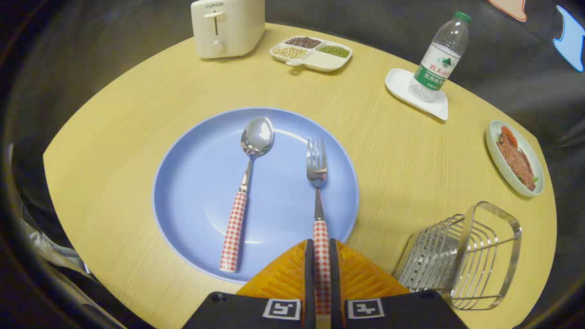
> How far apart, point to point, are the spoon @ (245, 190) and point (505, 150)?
434 mm
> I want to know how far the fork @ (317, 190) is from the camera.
214 mm
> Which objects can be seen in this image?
The image shows a table, a blue plate, a spoon, a fork, a toaster, a divided dish, a bottle on a white tray, an oval dish of food, a metal rack and a gripper.
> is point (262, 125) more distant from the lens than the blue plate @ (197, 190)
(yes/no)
yes
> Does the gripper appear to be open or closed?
The gripper appears to be closed around the handle of the fork.
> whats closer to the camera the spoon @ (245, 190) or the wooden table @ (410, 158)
the spoon
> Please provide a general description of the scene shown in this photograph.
The photograph shows a light wood-coloured table on which a blue plate holds a spoon and a fork with red-and-white checked handles. Around the plate are a white toaster, a divided dish of small foods, a plastic bottle on a white tray, an oval dish of food and a metal wire rack. A gripper with orange fingers reaches in from the bottom edge, at the handle of the fork.
